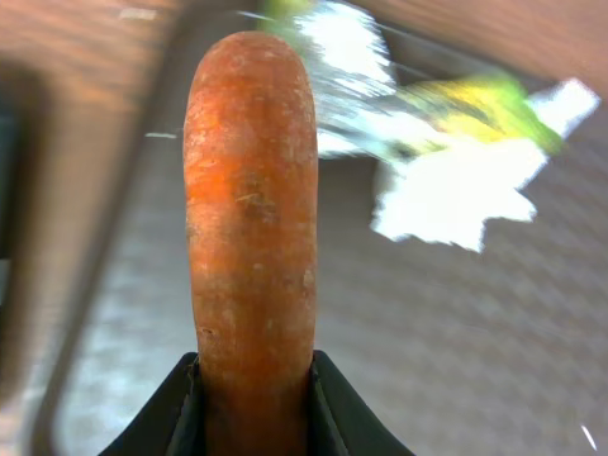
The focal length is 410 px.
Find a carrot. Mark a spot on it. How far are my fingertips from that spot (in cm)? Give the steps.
Where the fingertips would meet: pixel (243, 374), depth ≈ 9.5 cm
Carrot: pixel (251, 143), depth ≈ 7.6 cm
Ahead = object depth - fingertip depth = 7.6 - 9.5 = -1.9 cm
Right of the fingertips ≈ 0.2 cm
Down from the fingertips ≈ -4.9 cm
Distance = sqrt(ahead^2 + right^2 + down^2) = sqrt((-1.9)^2 + 0.2^2 + (-4.9)^2) = 5.3 cm
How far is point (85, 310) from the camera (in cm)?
21.5
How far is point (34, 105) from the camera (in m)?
0.22
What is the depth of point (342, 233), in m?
0.23
